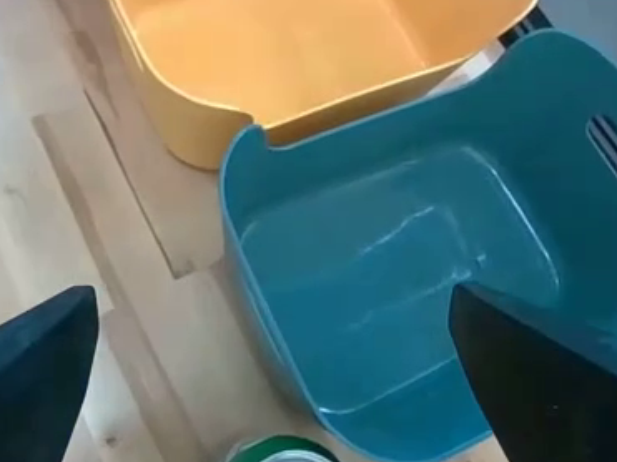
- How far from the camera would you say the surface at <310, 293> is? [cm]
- 37.7 centimetres
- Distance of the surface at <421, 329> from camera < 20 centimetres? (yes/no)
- No
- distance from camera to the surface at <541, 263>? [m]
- 0.432 metres
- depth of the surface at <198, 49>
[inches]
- 16.7 inches
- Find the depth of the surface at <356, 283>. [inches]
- 15.4 inches
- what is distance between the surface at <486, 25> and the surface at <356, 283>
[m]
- 0.209 metres
